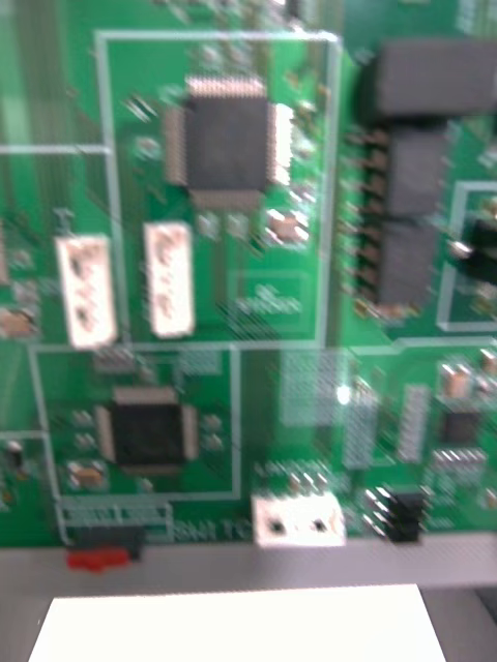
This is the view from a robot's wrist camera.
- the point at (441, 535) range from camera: 2.5 in
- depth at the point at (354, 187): 1.9 in
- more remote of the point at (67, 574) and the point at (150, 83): the point at (67, 574)
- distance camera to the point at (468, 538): 2.5 in
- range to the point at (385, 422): 2.3 in
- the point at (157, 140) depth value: 1.8 in
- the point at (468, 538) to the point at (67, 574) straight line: 2.5 in
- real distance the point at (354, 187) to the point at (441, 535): 2.2 in
